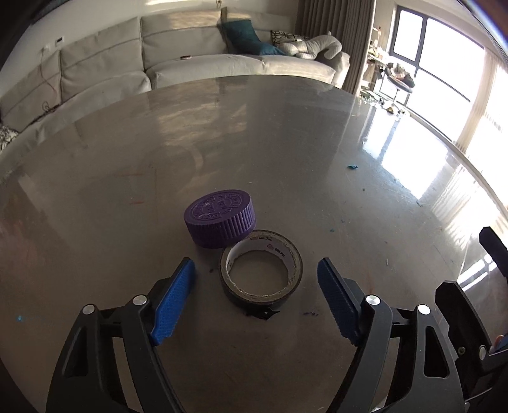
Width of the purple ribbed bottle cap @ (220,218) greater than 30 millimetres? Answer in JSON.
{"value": true}

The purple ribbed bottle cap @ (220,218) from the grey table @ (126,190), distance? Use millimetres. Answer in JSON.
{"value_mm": 121}

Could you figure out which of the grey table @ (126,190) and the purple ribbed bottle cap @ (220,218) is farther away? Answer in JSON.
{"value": "grey table"}

